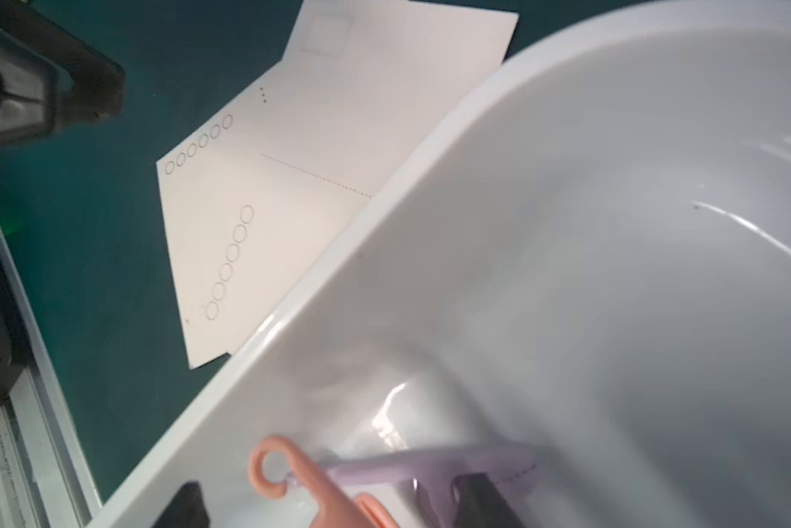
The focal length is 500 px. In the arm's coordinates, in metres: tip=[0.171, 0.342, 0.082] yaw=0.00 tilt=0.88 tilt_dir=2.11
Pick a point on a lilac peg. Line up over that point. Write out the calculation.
Lilac peg: pixel (386, 469)
Spot straight below the gripper: (324, 516)
Gap right in the image: about -0.011 m, after correcting for the viewing angle (in raw pixels, the point is right of the landing spot)
Gap up in the image: about 0.000 m
Image right, in the arm's axes = (cos(yaw), sin(yaw)) = (cos(0.00), sin(0.00)) = (1.000, 0.000)
Image up, in the arm's axes = (-sin(yaw), cos(yaw)) = (0.000, 1.000)
Move = gap right * image right + gap up * image up = -0.011 * (1.000, 0.000) + 0.000 * (0.000, 1.000) = (-0.011, 0.000) m
Target = tip + move = (0.171, 0.342) + (-0.011, 0.000) = (0.160, 0.342) m
Length of the move = sqrt((-0.011)^2 + 0.000^2) = 0.011 m
Lined up already (within 0.02 m)? 0.011 < 0.02, so yes
